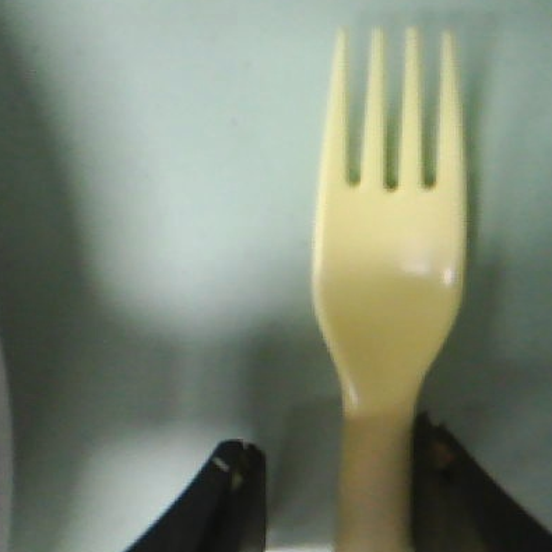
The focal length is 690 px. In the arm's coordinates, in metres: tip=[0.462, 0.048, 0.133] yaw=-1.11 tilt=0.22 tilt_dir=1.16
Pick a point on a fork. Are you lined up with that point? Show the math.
Fork: at (387, 267)
Spot straight below the gripper: (340, 488)
Gap right in the image ≈ 0.008 m
Gap up in the image ≈ 0.037 m
Image right, in the arm's axes = (cos(yaw), sin(yaw)) = (cos(-1.11), sin(-1.11)) = (0.445, -0.896)
Image up, in the arm's axes = (-sin(yaw), cos(yaw)) = (0.896, 0.445)
Move = gap right × image right + gap up × image up = 0.008 × (0.445, -0.896) + 0.037 × (0.896, 0.445) = (0.037, 0.009) m
New position = tip + move = (0.462, 0.048) + (0.037, 0.009) = (0.499, 0.057) m
Distance to move = √(0.037² + 0.009²) = 0.038 m
Lined up (within 0.02 m)? 0.038 ≥ 0.02, so no
